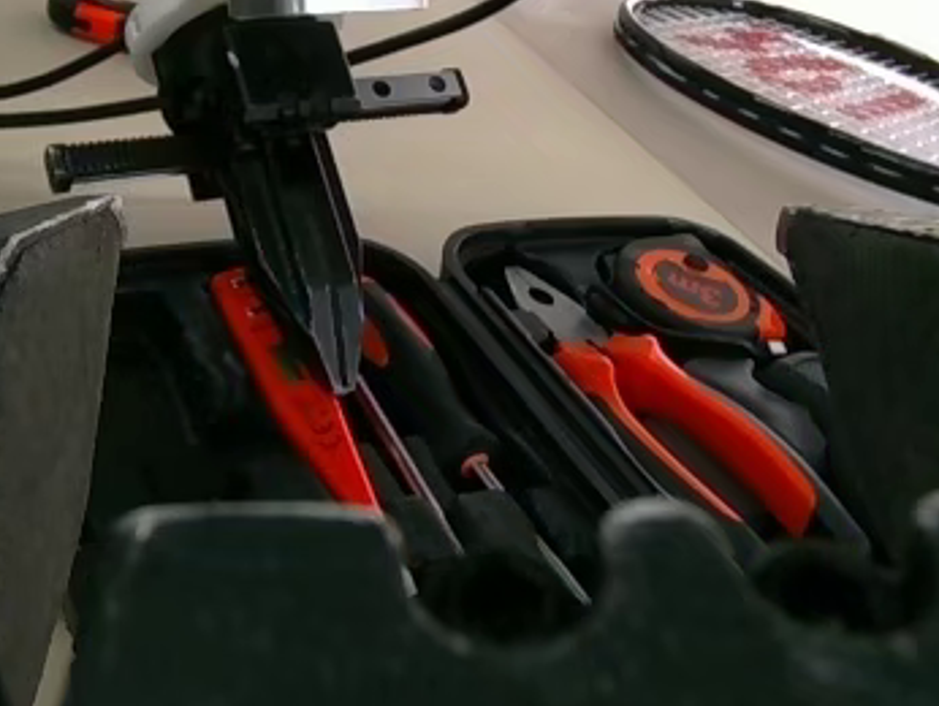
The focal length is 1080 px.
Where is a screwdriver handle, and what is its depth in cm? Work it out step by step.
Location: (658, 389)
Edges: (608, 343), (816, 513)
Size in pixels = √((816 − 608)² + (513 − 343)²) = 269 px
Real size ≈ 7.9 cm
Depth = focal length × real size / size in pixels = 1080 × 7.9 / 269 = 31.7 cm
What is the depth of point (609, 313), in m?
0.355
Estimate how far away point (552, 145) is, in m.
0.521
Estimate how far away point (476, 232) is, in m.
0.371
